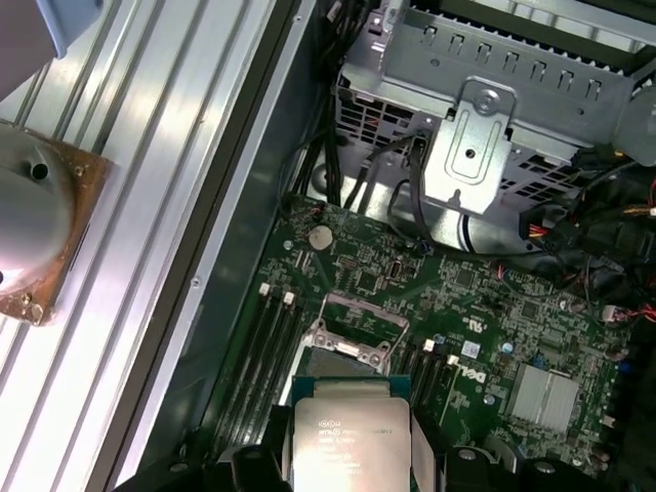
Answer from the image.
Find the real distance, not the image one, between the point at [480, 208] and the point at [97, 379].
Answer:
Approximately 13.4 in.
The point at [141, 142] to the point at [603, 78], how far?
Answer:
Approximately 14.5 in.
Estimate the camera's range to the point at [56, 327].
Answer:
Approximately 13.9 in.
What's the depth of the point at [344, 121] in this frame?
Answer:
Approximately 12.8 in.
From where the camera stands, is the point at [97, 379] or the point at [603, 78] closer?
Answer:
The point at [603, 78].
